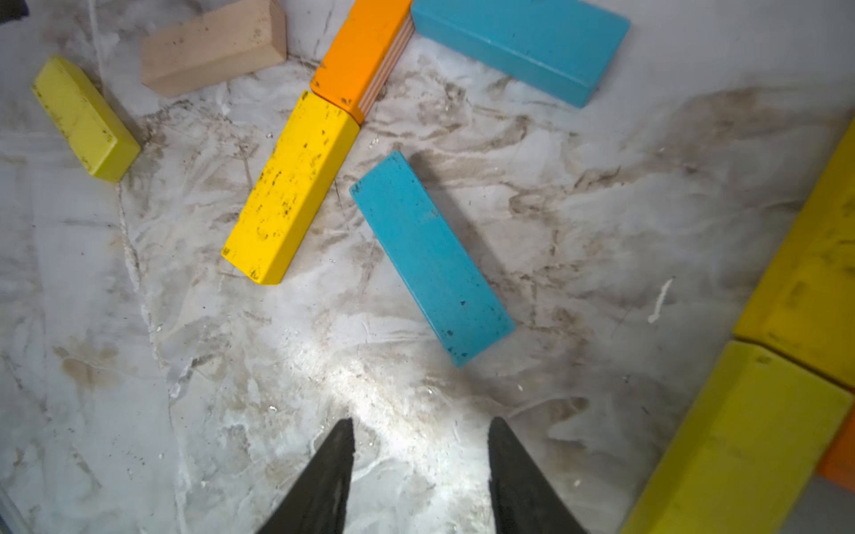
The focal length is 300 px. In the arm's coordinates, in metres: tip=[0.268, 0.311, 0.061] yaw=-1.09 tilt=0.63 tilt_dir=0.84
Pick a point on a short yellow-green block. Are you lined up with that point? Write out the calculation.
Short yellow-green block: at (86, 118)
Where the gripper would land if lowered straight down: (447, 396)
Error right in the image ≈ -0.222 m
Error up in the image ≈ 0.145 m
Image right, in the arm's axes = (cos(yaw), sin(yaw)) = (cos(-1.09), sin(-1.09)) = (0.462, -0.887)
Image up, in the arm's axes = (-sin(yaw), cos(yaw)) = (0.887, 0.462)
Move = error right * image right + error up * image up = -0.222 * (0.462, -0.887) + 0.145 * (0.887, 0.462) = (0.026, 0.264) m
Target = tip + move = (0.268, 0.311) + (0.026, 0.264) = (0.294, 0.575) m
Length of the move = sqrt(0.026^2 + 0.264^2) = 0.265 m
Lined up (within 0.02 m)? 0.265 >= 0.02, so no
